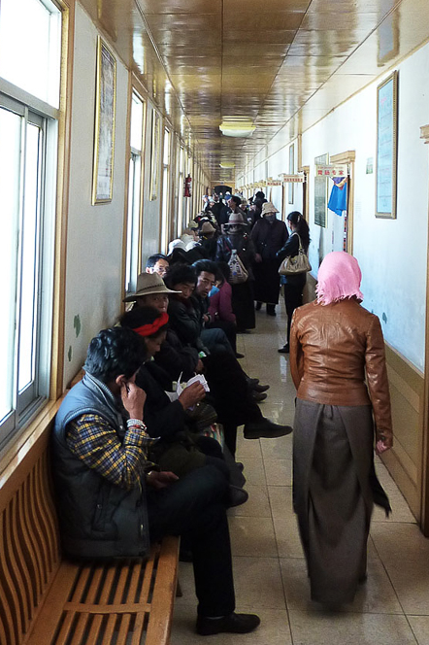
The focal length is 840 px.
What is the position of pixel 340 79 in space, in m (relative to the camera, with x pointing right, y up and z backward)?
(1.08, 2.10, -7.24)

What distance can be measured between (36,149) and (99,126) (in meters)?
1.11

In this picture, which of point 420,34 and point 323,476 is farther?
point 420,34

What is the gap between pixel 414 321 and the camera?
5406 mm

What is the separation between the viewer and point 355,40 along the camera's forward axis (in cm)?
537

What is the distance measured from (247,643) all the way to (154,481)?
0.78 m

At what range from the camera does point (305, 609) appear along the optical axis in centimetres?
382

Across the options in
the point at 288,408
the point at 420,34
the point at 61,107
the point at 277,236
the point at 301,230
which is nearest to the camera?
the point at 61,107

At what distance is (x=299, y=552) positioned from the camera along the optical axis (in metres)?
4.41

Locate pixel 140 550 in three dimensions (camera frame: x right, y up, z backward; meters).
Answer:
(-0.28, -0.86, -3.14)

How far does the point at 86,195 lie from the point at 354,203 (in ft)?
13.8

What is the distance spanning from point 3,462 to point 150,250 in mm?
6497

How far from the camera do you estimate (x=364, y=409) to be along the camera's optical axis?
3.77 metres

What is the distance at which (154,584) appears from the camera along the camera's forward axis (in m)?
3.09

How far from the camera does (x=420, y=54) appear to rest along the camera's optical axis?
536cm

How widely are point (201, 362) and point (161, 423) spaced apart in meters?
1.68

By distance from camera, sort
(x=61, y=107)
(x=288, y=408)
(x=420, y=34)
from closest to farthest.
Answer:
(x=61, y=107) → (x=420, y=34) → (x=288, y=408)

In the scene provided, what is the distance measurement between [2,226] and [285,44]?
3155mm

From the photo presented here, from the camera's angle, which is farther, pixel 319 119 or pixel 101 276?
pixel 319 119

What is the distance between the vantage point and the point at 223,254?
1062 cm

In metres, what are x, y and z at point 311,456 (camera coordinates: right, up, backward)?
(0.44, -0.60, -3.78)

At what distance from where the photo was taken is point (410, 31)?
4.97 m
